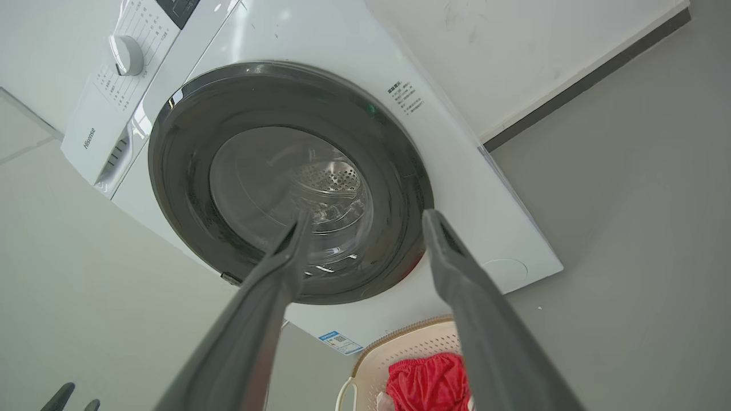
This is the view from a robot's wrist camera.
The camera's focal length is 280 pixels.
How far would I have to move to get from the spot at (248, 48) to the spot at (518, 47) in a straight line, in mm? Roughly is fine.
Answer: around 825 mm
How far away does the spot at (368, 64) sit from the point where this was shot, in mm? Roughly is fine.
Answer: around 372 mm
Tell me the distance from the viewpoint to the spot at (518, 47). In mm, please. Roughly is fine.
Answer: around 843 mm
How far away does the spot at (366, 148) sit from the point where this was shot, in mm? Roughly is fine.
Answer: around 406 mm
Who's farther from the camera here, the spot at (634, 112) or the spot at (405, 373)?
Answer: the spot at (634, 112)
